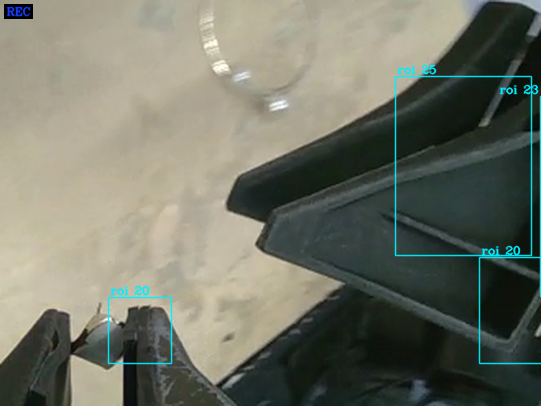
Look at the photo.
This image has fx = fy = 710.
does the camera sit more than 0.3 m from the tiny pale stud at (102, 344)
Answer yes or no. no
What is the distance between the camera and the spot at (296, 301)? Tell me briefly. The camera depth at the spot at (296, 301) is 0.544 m.
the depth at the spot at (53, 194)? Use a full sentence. Looking through the camera, the spot at (53, 194) is about 0.387 m away.
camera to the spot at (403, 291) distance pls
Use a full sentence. Relative to the camera, the spot at (403, 291) sits at a depth of 0.221 m.
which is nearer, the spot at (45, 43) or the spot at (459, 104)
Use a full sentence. Between the spot at (45, 43) and the spot at (459, 104), the one that comes first in depth is the spot at (459, 104).
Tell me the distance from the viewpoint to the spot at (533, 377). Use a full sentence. Along the camera's viewing axis, the spot at (533, 377) is 0.487 m out.
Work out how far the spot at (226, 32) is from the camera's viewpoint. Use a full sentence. The spot at (226, 32) lies at roughly 0.474 m from the camera.
